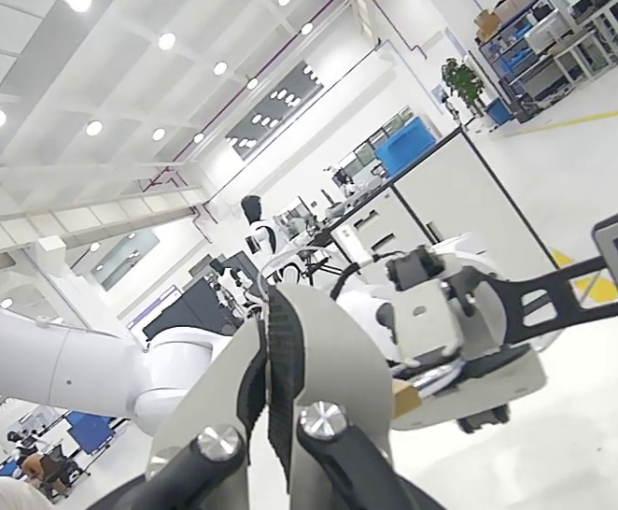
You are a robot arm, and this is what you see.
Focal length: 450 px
| depth at the point at (x=276, y=377) | 0.4 feet |
| the point at (x=318, y=2) camera depth | 20.5 feet |
| the point at (x=306, y=134) depth (from camera) | 19.8 feet |
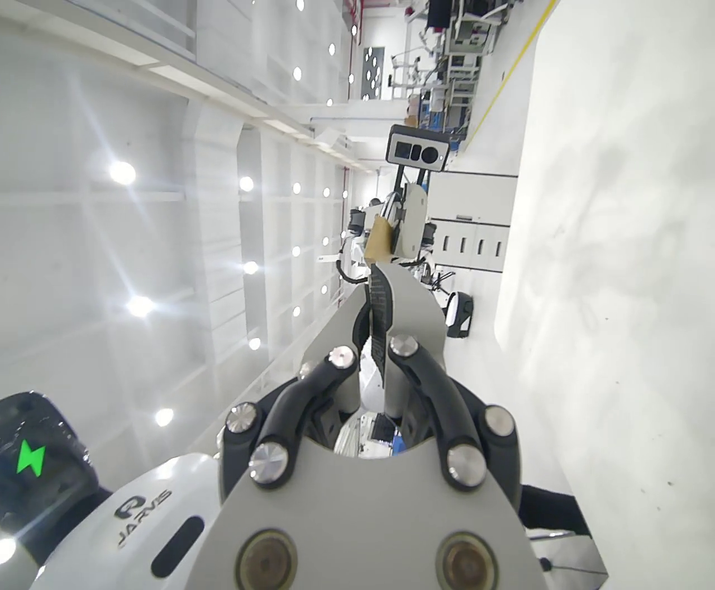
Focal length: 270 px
| depth at the point at (x=264, y=332) | 15.6 feet |
| the point at (x=562, y=82) camera depth | 1.2 feet |
| the point at (x=93, y=426) depth (from camera) | 8.1 feet |
